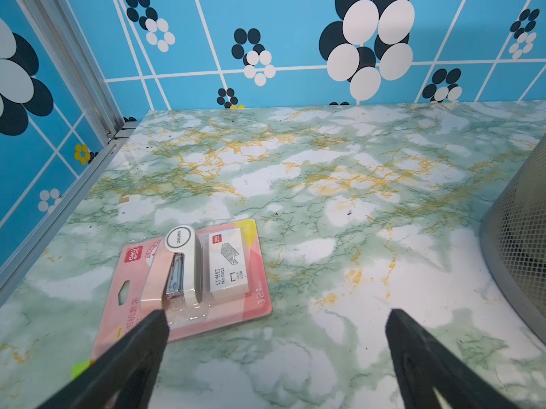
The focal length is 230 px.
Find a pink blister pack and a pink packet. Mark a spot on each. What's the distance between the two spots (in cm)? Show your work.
Pink blister pack: pixel (207, 284), depth ~ 19.5 cm
Pink packet: pixel (219, 313), depth ~ 18.5 cm
Offset across the image ~ 2.1 cm
Depth offset = 19.5 - 18.5 = 1.0 cm
Straight-line distance = sqrt(offset across the image**2 + depth offset**2) = sqrt(2.1**2 + 1.0**2) = 2.3 cm
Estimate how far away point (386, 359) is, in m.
0.168
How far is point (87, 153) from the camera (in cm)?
39.4
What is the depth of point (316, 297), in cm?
19.9
